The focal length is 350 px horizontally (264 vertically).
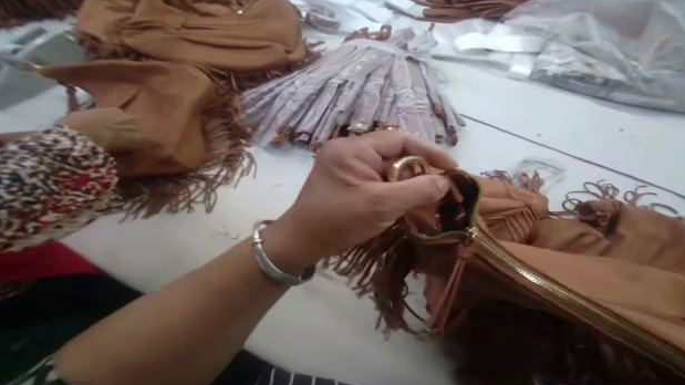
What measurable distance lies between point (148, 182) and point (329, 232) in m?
0.56

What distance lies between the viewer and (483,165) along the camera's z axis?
0.63 meters

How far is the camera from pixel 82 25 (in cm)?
79.9

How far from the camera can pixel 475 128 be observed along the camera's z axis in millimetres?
661

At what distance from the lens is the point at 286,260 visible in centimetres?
21.6

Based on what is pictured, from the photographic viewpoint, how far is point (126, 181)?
0.67m

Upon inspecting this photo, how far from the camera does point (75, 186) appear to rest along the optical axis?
368 mm

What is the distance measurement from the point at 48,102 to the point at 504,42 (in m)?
1.03

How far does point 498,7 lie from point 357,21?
0.39 m

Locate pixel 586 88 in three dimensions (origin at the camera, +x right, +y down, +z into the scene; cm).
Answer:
(56.5, -32.0, 72.5)

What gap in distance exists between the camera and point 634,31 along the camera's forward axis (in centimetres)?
66.7

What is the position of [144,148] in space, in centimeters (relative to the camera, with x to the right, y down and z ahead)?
(-29.4, -9.0, 57.4)

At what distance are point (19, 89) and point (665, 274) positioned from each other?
110.1cm

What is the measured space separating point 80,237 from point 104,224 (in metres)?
0.04

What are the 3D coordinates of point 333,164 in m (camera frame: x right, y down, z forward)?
(-0.004, -0.021, 0.198)

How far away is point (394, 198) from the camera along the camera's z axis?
19.3cm

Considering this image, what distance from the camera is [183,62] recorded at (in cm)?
69.6
